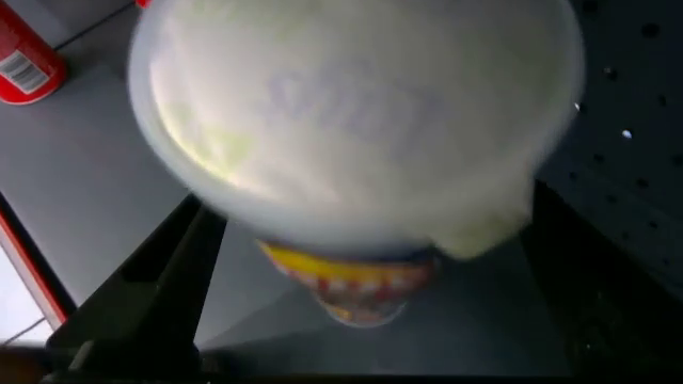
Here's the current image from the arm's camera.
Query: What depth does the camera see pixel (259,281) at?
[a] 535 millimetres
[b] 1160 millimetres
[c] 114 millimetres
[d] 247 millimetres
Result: d
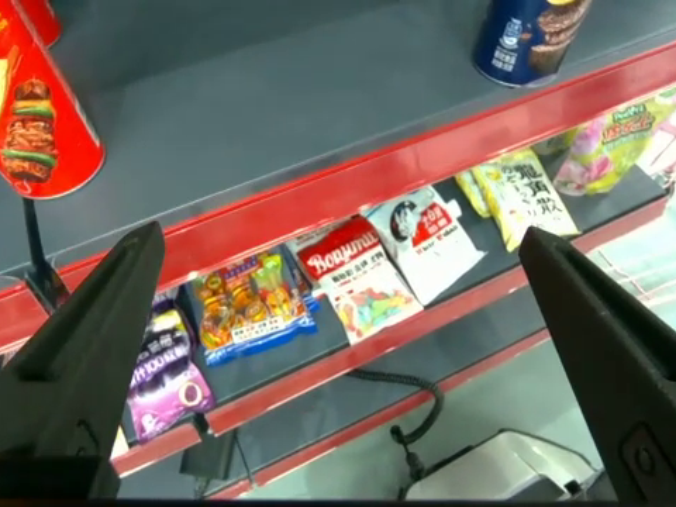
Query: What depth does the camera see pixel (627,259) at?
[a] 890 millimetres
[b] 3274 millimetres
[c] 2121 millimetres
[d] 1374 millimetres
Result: d
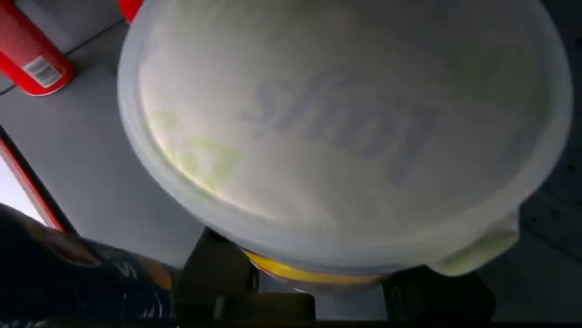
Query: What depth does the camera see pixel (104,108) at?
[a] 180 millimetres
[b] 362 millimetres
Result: b
